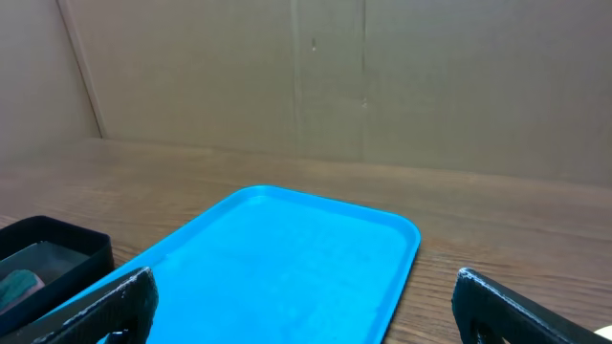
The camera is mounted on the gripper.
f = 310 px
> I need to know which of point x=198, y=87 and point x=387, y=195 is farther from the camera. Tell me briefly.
Probably point x=198, y=87.
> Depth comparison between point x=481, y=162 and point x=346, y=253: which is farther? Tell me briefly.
Point x=481, y=162 sits farther back.
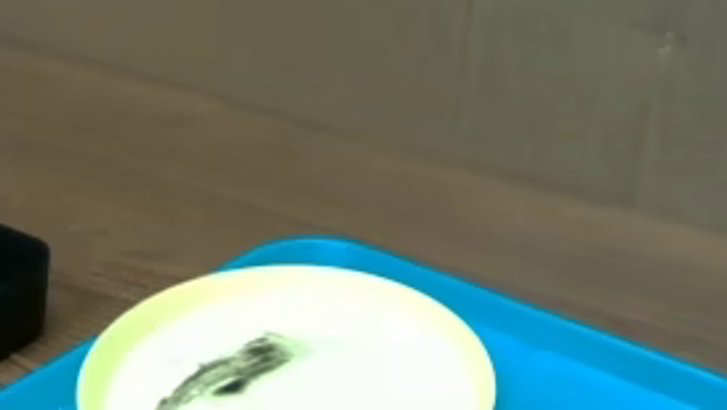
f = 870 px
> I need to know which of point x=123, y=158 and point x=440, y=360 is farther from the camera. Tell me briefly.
Probably point x=123, y=158.
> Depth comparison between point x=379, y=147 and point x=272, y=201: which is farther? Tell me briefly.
Point x=379, y=147 sits farther back.
